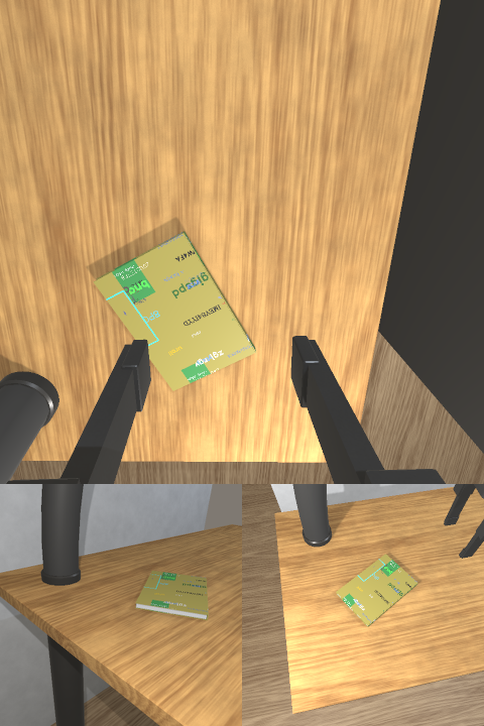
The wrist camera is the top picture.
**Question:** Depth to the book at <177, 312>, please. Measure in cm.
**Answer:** The book at <177, 312> sits about 40.8 cm away.

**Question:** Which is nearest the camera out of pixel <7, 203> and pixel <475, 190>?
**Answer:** The nearer one is pixel <7, 203>.

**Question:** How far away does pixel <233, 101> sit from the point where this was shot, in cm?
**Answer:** Roughly 35.0 cm from the viewpoint.

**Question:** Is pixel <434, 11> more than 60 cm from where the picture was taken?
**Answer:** No

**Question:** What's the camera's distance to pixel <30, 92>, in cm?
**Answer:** 33.0 cm.

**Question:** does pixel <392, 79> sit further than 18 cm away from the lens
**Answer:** Yes

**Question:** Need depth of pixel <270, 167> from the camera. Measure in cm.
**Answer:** 37.4 cm.

